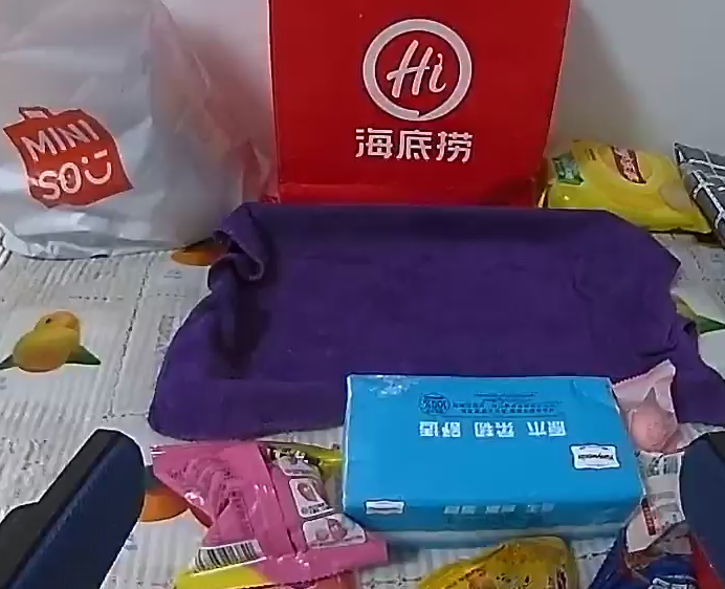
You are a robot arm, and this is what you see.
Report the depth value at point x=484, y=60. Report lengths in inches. Approximately 18.2 inches
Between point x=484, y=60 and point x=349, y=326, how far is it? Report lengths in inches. Approximately 8.9 inches
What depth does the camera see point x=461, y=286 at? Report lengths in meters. Approximately 0.508 meters
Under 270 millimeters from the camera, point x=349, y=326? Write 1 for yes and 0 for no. 0
